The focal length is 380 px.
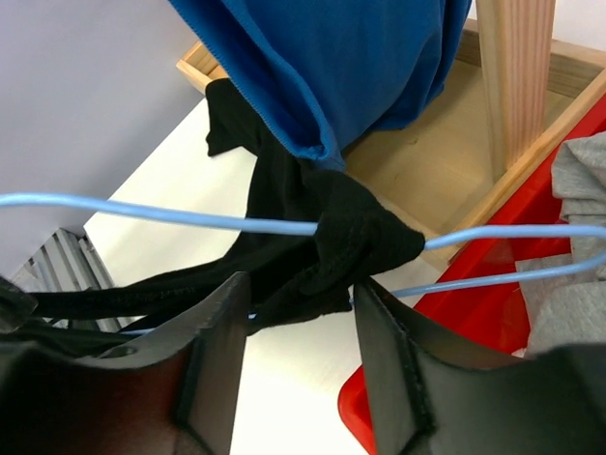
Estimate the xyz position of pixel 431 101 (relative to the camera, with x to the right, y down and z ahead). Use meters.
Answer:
(0.150, -0.147, 0.441)

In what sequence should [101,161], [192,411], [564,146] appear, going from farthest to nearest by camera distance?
[101,161], [564,146], [192,411]

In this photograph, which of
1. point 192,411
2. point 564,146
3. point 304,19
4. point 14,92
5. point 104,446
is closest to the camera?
point 104,446

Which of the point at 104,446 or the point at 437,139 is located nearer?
the point at 104,446

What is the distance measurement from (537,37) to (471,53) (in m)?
0.220

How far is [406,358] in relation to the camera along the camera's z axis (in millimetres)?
75

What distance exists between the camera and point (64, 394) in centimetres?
4.0

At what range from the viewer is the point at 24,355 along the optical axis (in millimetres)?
36

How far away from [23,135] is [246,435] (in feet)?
1.771

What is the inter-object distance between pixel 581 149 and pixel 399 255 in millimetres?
202

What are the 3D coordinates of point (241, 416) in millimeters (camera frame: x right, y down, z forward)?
(-62, 190, 374)

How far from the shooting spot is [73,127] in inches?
23.79

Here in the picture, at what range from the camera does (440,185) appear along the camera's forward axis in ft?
1.282

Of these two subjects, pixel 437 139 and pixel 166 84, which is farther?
pixel 166 84

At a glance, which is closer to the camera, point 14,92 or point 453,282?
point 453,282

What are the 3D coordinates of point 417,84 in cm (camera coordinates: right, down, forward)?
(11.0, -13.7, 36.3)

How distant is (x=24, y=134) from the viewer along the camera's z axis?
1.863 ft

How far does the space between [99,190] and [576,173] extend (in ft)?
2.301

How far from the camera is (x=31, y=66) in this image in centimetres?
53.1

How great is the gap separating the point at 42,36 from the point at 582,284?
0.673m

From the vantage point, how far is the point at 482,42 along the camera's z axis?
22.2 centimetres

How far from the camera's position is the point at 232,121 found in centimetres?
53.2
